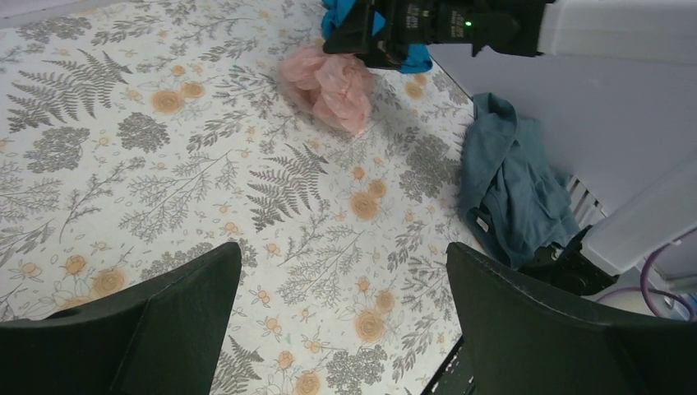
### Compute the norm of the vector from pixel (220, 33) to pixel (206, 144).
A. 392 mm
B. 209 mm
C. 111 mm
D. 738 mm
B

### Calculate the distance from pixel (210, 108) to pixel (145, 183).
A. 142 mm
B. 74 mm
A

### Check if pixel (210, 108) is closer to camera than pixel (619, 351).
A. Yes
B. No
B

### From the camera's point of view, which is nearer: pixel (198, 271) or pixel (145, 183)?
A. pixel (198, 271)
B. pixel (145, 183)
A

